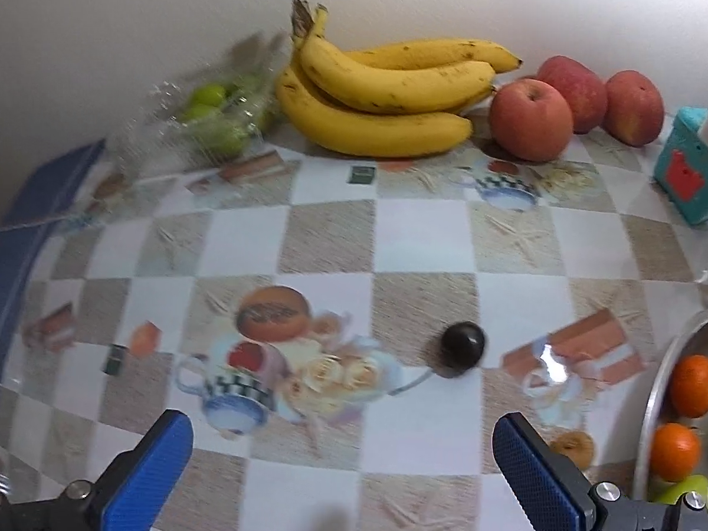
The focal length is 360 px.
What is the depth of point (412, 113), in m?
0.254
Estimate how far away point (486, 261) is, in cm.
22.4
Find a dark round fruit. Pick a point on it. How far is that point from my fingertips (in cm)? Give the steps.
Where the fingertips would meet: pixel (338, 401), depth ~ 13.1 cm
Dark round fruit: pixel (462, 339), depth ~ 18.8 cm
Ahead = object depth - fingertip depth = 18.8 - 13.1 = 5.7 cm
Right of the fingertips ~ 6.7 cm
Down from the fingertips ~ -1.7 cm
Distance = sqrt(ahead**2 + right**2 + down**2) = sqrt(5.7**2 + 6.7**2 + (-1.7)**2) = 9.0 cm
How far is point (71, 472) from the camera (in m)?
0.205
